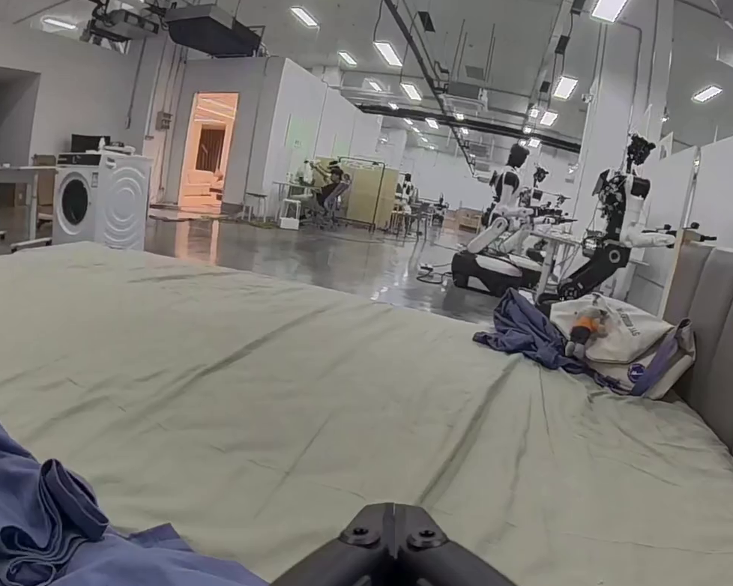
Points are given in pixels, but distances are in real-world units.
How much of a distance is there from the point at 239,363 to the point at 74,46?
837.6 cm

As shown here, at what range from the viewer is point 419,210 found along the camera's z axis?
7.70m

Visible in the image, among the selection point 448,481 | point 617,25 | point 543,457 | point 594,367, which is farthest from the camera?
point 617,25

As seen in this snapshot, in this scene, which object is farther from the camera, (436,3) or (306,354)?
(436,3)

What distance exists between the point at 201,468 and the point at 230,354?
0.29 metres

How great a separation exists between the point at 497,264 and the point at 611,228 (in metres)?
1.81

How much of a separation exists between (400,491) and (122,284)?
0.86 metres

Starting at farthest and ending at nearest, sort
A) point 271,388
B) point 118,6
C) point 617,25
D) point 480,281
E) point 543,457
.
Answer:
1. point 118,6
2. point 617,25
3. point 480,281
4. point 271,388
5. point 543,457

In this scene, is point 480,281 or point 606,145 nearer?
point 480,281

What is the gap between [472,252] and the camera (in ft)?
14.12

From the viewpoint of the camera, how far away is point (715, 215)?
2266mm

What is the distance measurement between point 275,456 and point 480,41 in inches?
346.34

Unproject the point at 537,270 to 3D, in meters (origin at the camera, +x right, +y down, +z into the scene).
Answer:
(2.056, -0.294, 4.895)

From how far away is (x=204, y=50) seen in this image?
22.619ft

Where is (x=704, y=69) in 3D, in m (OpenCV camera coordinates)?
(5.606, -4.008, 5.093)

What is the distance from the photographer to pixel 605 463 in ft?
1.59

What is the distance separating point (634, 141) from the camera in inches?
90.52

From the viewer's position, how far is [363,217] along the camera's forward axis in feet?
25.71

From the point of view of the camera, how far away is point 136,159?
2960mm

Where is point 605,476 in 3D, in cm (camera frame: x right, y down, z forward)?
(30.5, 23.1, 45.3)

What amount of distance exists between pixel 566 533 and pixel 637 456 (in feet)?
0.81

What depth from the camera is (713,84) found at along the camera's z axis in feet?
17.32

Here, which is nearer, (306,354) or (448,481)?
(448,481)
